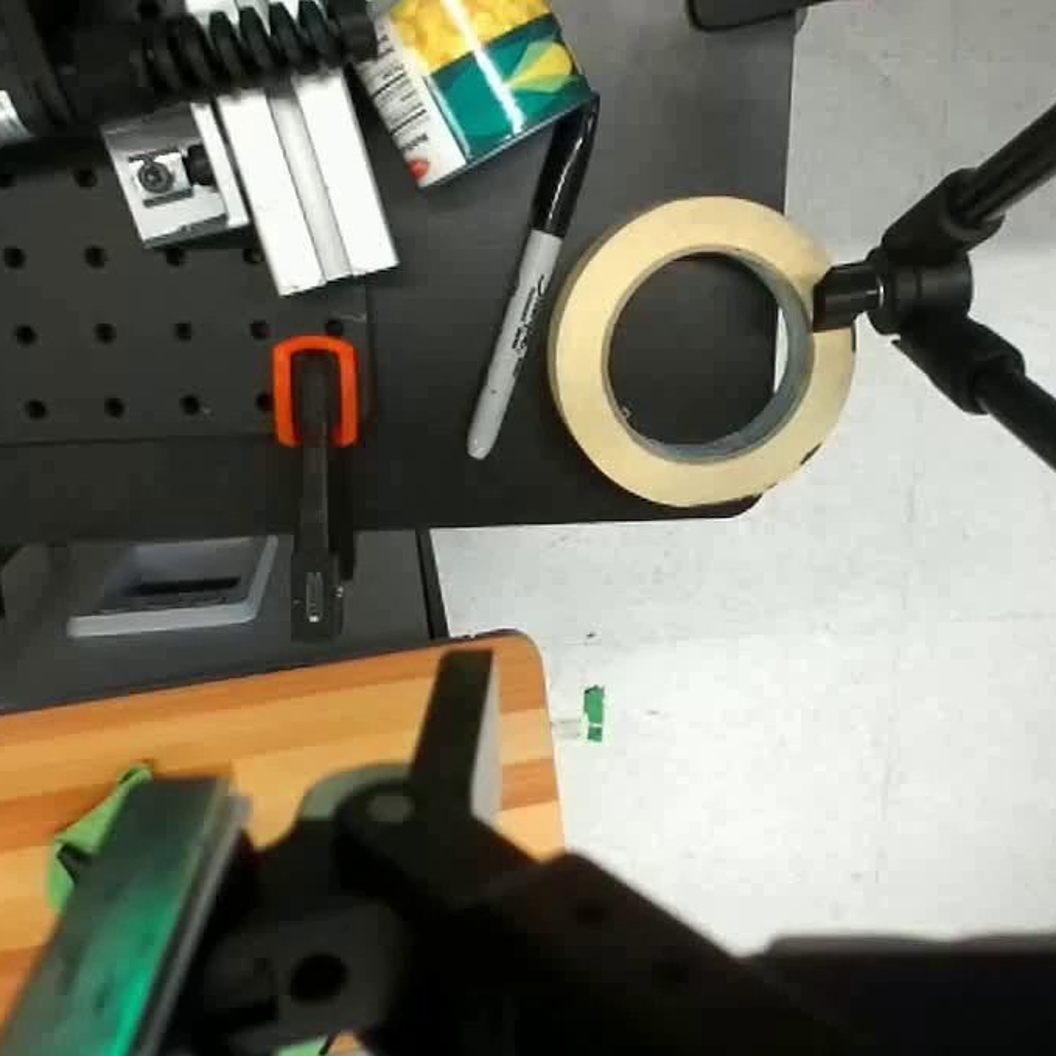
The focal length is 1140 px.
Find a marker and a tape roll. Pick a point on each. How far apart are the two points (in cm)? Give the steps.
Marker: at (520, 333), depth ~ 39.4 cm
Tape roll: at (583, 350), depth ~ 39.4 cm
Gap in the image plane ~ 2.3 cm
Depth gap = 39.4 - 39.4 = 0.0 cm
Distance = sqrt(gap in the image plane**2 + depth gap**2) = sqrt(2.3**2 + 0.0**2) = 2.3 cm
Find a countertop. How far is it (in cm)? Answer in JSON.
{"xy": [300, 733], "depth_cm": 61.9}
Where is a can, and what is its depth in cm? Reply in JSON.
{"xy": [487, 80], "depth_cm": 34.5}
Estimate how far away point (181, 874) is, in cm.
10.1
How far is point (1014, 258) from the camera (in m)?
1.157
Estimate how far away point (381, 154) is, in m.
0.374
